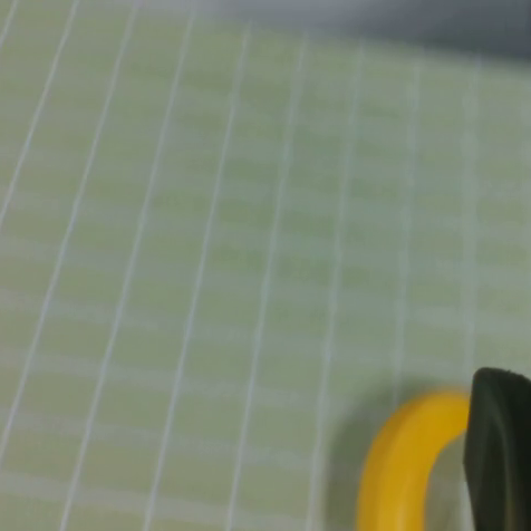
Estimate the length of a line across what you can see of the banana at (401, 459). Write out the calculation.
Physical size: about 3.8 cm
Endpoints: (370, 446), (431, 471)
Size in pixels = sqrt((431 - 370)^2 + (471 - 446)^2) = 66 px
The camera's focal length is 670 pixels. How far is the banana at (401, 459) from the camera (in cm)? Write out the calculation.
Depth = focal length * physical size / size in pixels = 670 * 3.8 / 66 = 38.6 cm
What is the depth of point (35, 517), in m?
0.409
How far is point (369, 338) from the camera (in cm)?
46.7
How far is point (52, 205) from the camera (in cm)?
49.6
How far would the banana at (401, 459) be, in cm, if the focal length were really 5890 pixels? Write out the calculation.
Depth = focal length * physical size / size in pixels = 5890 * 3.8 / 66 = 339.1 cm
